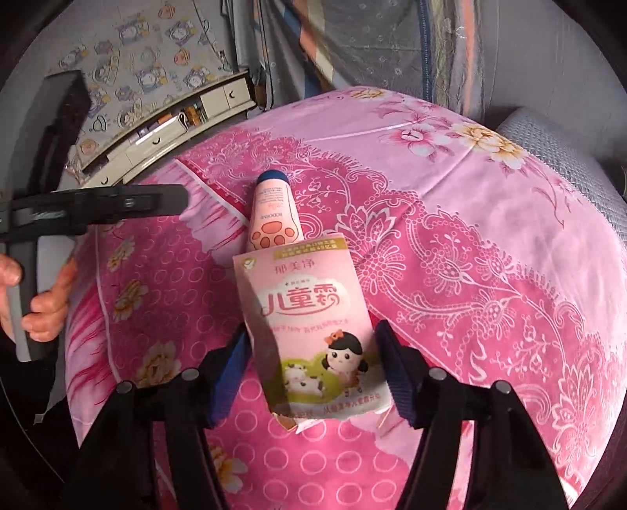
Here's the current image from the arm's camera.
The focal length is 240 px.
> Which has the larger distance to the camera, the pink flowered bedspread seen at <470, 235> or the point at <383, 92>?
point at <383, 92>
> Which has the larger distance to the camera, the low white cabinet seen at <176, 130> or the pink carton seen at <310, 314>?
low white cabinet
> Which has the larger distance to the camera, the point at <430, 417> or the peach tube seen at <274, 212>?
peach tube seen at <274, 212>
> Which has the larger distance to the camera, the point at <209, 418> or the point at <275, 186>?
point at <275, 186>
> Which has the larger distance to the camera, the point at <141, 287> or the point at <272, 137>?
point at <272, 137>
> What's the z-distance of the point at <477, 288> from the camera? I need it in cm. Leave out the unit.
14.6
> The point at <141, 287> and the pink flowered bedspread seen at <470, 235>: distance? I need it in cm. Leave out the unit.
29.9
